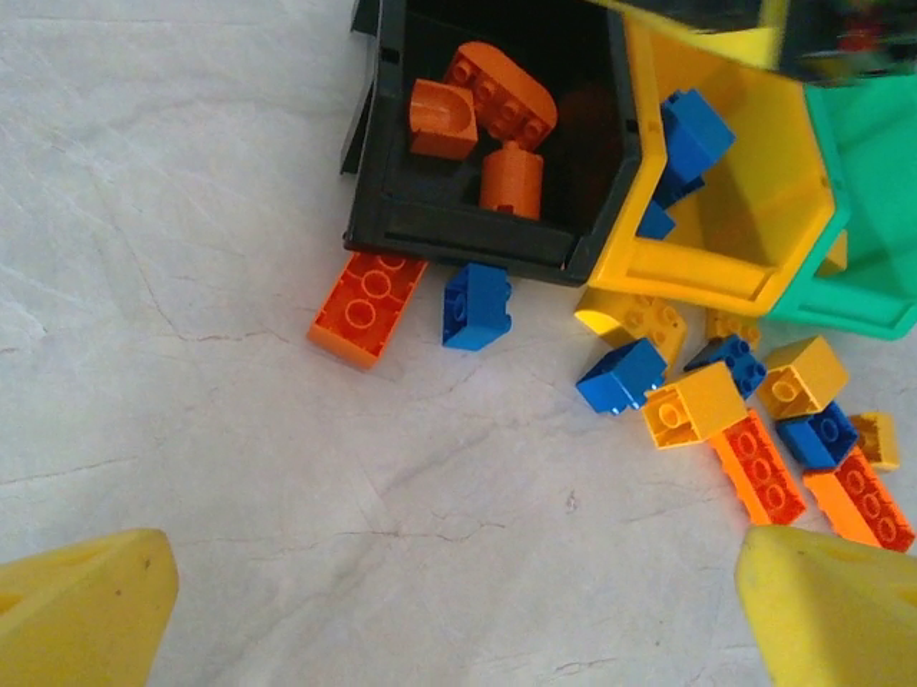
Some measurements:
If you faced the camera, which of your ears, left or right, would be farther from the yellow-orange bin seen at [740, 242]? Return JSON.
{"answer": "right"}
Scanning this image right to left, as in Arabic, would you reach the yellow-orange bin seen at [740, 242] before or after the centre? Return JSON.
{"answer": "before"}
